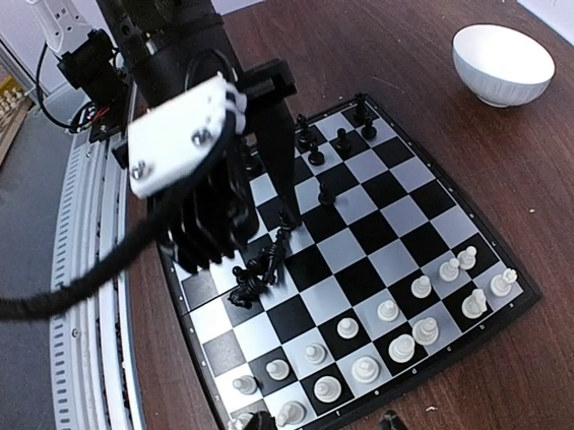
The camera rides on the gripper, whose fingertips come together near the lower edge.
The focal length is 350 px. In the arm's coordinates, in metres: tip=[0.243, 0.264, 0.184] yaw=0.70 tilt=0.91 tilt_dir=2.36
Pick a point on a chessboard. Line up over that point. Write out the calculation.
Chessboard: pixel (398, 223)
Spot straight below the gripper: (352, 415)
Gap right in the image ≈ 0.048 m
Gap up in the image ≈ 0.155 m
Image right, in the arm's axes = (cos(yaw), sin(yaw)) = (cos(0.70), sin(0.70)) = (0.765, 0.644)
Image up, in the arm's axes = (-sin(yaw), cos(yaw)) = (-0.644, 0.765)
Move = gap right * image right + gap up * image up = 0.048 * (0.765, 0.644) + 0.155 * (-0.644, 0.765) = (-0.063, 0.149) m
New position = tip + move = (0.243, 0.264) + (-0.063, 0.149) = (0.180, 0.413) m
Length of the move = sqrt((-0.063)^2 + 0.149^2) = 0.162 m
Lined up before the move (within 0.02 m)? 0.162 >= 0.02, so no
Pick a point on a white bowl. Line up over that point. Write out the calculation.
White bowl: pixel (502, 65)
Spot straight below the gripper: (352, 415)
Gap right in the image ≈ 0.215 m
Gap up in the image ≈ 0.358 m
Image right, in the arm's axes = (cos(yaw), sin(yaw)) = (cos(0.70), sin(0.70)) = (0.765, 0.644)
Image up, in the arm's axes = (-sin(yaw), cos(yaw)) = (-0.644, 0.765)
Move = gap right * image right + gap up * image up = 0.215 * (0.765, 0.644) + 0.358 * (-0.644, 0.765) = (-0.066, 0.412) m
New position = tip + move = (0.243, 0.264) + (-0.066, 0.412) = (0.177, 0.676) m
Length of the move = sqrt((-0.066)^2 + 0.412^2) = 0.417 m
Lined up before the move (within 0.02 m)? 0.417 >= 0.02, so no
